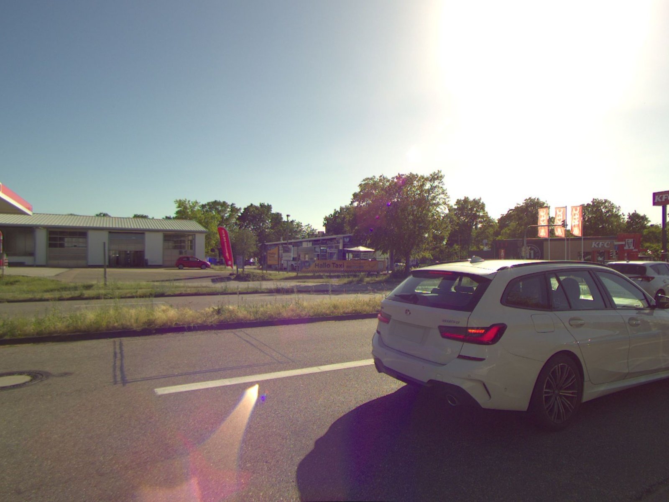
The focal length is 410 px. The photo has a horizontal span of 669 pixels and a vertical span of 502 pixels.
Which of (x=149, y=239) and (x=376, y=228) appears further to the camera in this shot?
(x=149, y=239)

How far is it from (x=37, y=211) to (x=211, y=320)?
191 feet

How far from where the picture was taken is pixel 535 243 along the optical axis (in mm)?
74548

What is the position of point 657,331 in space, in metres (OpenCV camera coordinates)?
(3.54, 0.85, 4.36)

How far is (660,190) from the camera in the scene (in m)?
77.3

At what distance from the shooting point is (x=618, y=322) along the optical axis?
405 centimetres

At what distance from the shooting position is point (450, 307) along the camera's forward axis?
135 inches

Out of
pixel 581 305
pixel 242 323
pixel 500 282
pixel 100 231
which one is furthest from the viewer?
pixel 100 231

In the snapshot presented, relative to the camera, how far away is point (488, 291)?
3.48 m

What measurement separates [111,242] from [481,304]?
55.5 meters

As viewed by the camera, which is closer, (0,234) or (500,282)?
(500,282)

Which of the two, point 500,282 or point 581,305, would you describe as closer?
point 500,282

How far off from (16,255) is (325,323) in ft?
168

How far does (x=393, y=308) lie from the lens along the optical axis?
13.1 feet

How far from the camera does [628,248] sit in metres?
69.2

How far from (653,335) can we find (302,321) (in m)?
6.22

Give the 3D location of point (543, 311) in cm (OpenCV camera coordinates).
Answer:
(188, 52, 361)

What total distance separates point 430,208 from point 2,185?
31.6 meters

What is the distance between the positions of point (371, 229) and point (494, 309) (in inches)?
1076

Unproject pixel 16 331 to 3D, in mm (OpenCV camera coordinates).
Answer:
(-5260, 1281, 7049)

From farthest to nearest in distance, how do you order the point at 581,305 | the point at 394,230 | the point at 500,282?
the point at 394,230, the point at 581,305, the point at 500,282

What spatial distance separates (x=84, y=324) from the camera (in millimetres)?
7510

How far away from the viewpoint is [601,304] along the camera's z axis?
4.16 m
